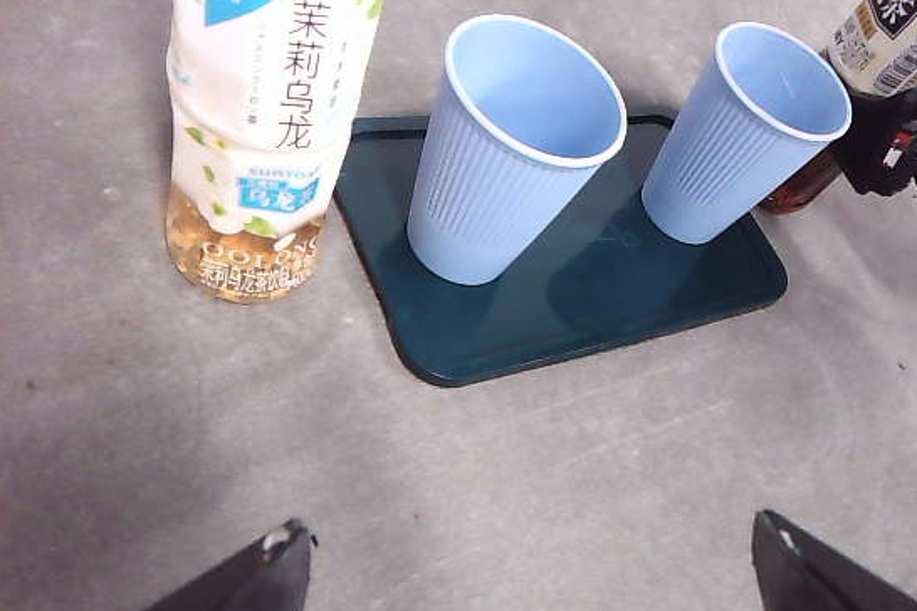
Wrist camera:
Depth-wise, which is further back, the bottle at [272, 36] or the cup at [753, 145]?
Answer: cup
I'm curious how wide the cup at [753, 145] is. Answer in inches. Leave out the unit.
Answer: 3
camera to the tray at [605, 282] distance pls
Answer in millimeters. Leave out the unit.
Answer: 433
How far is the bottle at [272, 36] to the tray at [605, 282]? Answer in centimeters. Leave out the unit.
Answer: 25
